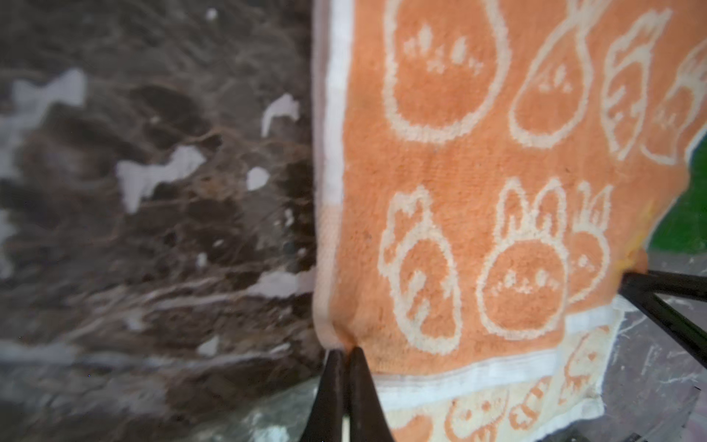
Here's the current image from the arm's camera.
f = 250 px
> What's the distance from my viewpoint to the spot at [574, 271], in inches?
5.4 inches
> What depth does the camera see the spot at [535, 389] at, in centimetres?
16.1 centimetres
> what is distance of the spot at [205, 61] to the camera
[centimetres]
6.1 centimetres
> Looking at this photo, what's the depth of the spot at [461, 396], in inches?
5.1 inches
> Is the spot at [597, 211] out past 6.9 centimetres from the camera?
yes
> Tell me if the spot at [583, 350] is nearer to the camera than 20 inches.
yes
